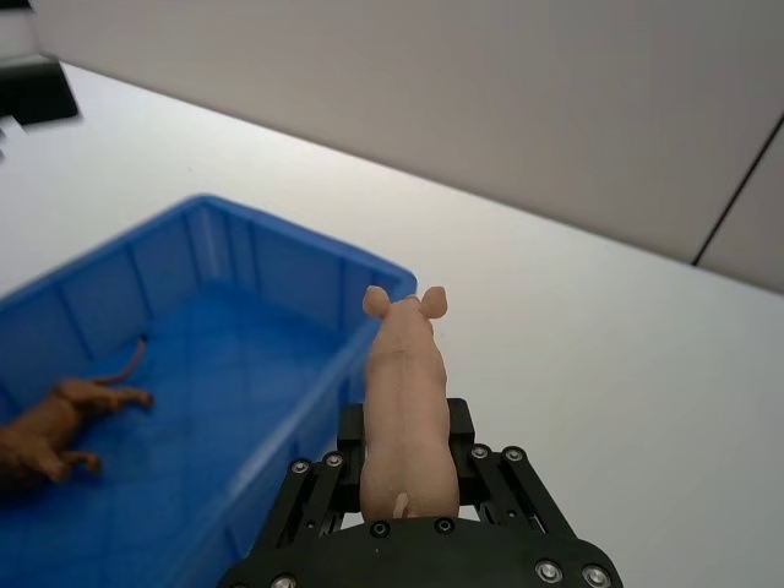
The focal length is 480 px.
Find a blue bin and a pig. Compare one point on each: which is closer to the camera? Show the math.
Blue bin: pixel (243, 299), depth ≈ 36.3 cm
Pig: pixel (409, 474), depth ≈ 13.1 cm
Compare the depths: 13.1 < 36.3
Answer: pig
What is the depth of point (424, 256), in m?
0.433
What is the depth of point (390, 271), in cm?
29.6
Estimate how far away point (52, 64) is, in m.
0.153
